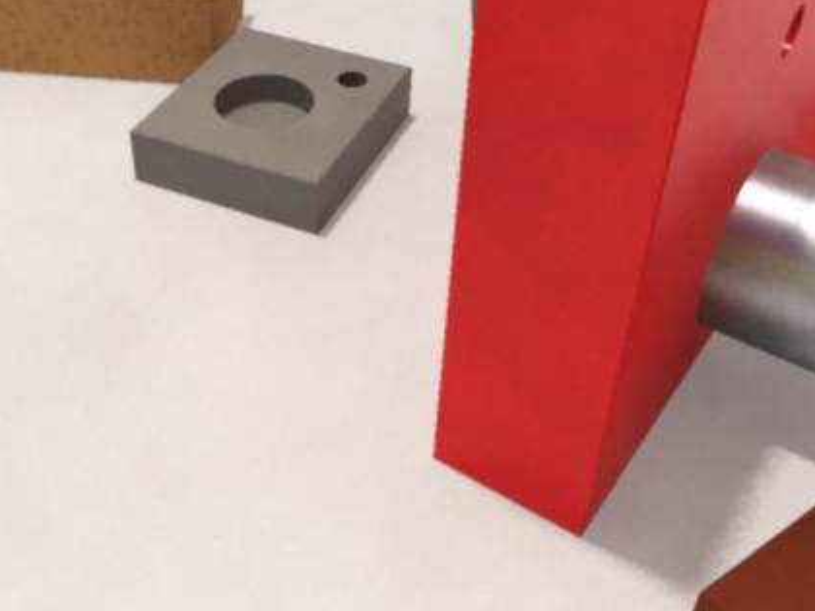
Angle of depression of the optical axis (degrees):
43
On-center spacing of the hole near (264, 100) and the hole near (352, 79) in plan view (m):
0.027
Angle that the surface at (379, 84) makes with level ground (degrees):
1
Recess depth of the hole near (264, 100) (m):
0.009
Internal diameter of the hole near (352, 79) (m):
0.009
